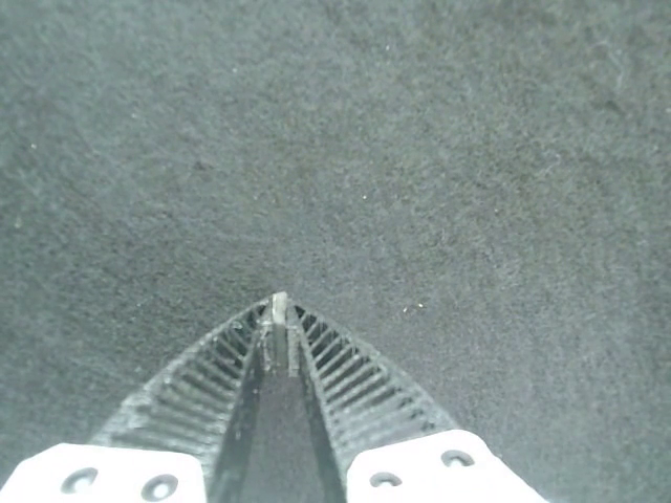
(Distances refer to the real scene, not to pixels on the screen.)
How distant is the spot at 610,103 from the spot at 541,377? Approximately 2.9 inches.
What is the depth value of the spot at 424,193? Approximately 4.9 inches.
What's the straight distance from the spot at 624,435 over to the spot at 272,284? Approximately 4.0 inches.
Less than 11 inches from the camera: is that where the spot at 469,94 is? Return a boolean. True
